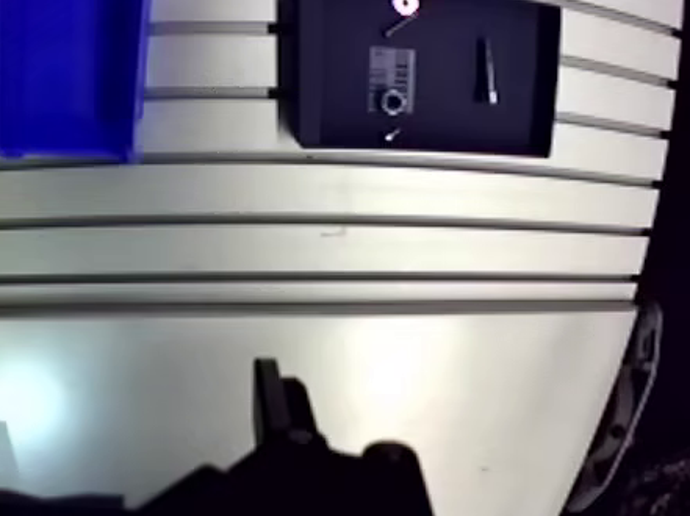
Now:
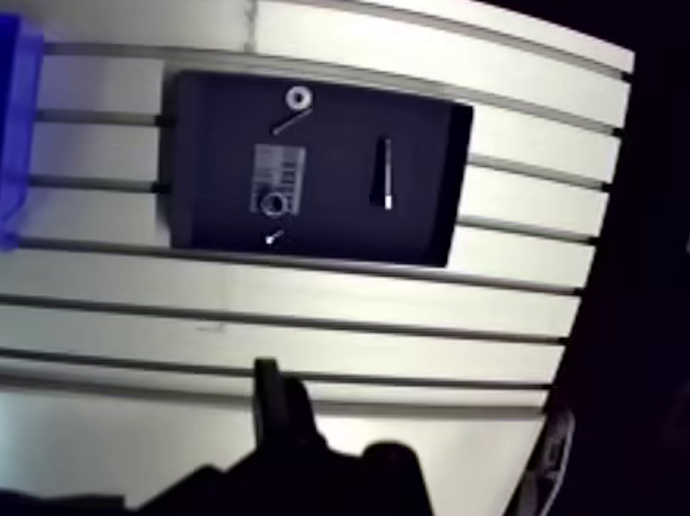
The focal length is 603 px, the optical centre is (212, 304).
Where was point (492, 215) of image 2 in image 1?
[576, 110]
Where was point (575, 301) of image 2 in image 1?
[654, 193]
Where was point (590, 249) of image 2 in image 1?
[664, 142]
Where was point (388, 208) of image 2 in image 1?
[493, 103]
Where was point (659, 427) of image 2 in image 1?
out of view
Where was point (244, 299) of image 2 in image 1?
[364, 201]
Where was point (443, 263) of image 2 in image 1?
[546, 153]
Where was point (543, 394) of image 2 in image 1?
[633, 286]
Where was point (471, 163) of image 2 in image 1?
[562, 60]
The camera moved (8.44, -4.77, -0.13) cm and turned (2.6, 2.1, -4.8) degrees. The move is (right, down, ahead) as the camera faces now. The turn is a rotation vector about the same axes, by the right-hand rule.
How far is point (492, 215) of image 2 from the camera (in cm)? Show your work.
In image 1: (576, 110)
Lens distortion: too large to triangulate
Depth by eye ≈ 44.5 cm
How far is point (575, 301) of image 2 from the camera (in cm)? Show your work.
In image 1: (654, 193)
Lens distortion: too large to triangulate
Depth by eye ≈ 47.8 cm
